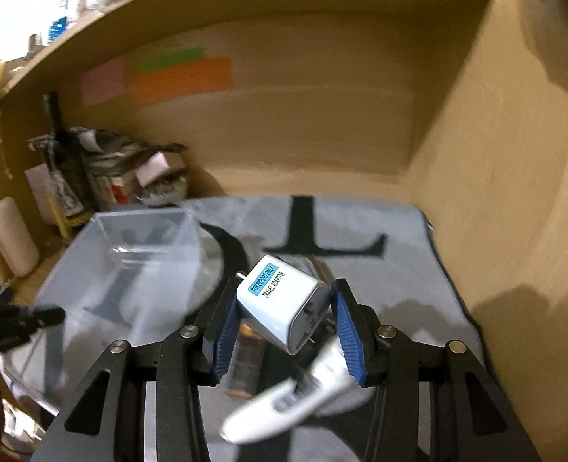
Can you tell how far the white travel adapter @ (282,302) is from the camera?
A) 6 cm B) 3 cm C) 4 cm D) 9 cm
D)

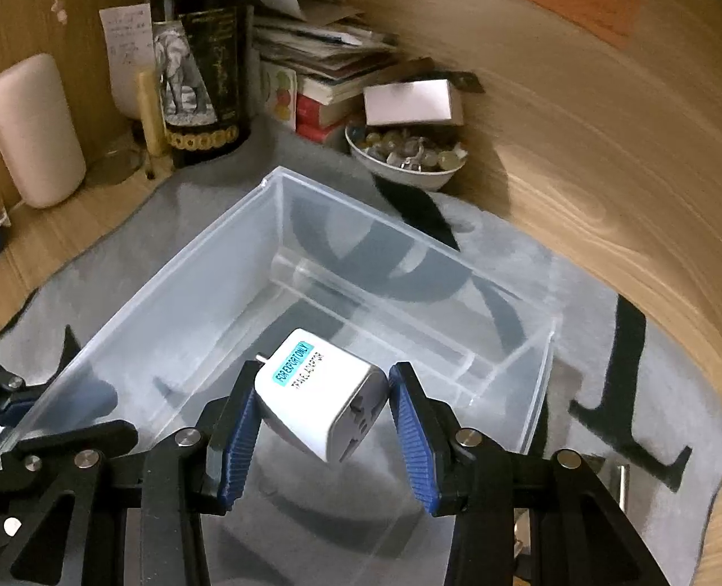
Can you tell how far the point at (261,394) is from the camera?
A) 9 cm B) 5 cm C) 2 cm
A)

